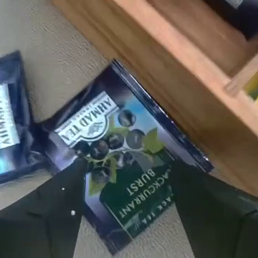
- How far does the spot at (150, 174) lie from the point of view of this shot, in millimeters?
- approximately 111 millimeters
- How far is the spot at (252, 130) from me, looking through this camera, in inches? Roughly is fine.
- approximately 3 inches
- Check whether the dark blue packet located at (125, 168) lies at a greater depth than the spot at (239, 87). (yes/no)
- yes
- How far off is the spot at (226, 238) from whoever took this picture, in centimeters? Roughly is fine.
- approximately 7 centimeters
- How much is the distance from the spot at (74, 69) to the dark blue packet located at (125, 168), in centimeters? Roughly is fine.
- approximately 6 centimeters
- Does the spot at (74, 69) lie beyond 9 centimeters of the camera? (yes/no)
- yes
